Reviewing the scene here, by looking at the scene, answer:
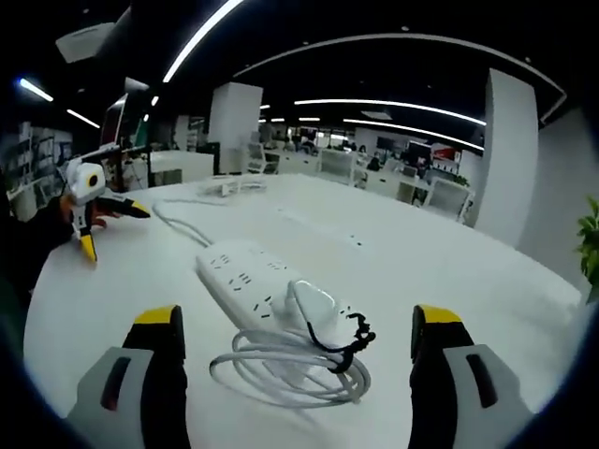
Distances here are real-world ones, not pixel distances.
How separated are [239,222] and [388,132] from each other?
5394 millimetres

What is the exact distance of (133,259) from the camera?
0.746 ft

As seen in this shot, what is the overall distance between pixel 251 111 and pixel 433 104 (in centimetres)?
440.0

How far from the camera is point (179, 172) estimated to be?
6.078 ft

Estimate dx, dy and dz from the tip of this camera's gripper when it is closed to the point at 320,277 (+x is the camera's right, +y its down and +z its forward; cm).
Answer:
(2.0, 1.8, 13.6)

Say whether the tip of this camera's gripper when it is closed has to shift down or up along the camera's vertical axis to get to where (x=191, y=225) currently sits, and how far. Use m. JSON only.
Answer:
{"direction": "up", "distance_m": 0.051}

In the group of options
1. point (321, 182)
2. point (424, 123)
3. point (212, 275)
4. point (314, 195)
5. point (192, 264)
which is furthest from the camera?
point (424, 123)

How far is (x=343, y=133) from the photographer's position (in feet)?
15.564

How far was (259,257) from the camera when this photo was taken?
239mm

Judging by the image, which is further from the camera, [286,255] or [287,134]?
[287,134]

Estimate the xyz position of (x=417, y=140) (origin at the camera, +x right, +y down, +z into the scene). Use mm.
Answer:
(3223, -2222, 4260)

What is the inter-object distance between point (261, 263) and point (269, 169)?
321.9 centimetres

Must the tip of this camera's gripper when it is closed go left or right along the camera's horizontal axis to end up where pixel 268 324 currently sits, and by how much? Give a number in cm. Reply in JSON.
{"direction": "left", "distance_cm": 3.6}

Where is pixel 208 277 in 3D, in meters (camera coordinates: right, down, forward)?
(-0.106, 0.064, 0.212)

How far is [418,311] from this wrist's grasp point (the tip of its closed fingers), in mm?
69

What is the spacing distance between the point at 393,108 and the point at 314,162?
316.5 cm

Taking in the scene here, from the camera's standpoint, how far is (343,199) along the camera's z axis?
675 millimetres

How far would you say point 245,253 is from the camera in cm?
24.0

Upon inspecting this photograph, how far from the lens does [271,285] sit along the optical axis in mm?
190

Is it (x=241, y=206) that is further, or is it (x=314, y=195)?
(x=314, y=195)

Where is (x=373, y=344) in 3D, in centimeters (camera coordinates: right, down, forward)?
(7.8, 12.3, 16.3)

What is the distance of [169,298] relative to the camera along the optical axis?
7.38 inches

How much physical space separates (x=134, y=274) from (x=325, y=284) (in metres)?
0.270

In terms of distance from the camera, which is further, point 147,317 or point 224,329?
point 224,329

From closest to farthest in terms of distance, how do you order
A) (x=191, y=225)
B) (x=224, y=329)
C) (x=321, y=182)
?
(x=224, y=329), (x=191, y=225), (x=321, y=182)

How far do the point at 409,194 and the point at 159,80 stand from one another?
568.4 cm

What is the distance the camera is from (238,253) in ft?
0.784
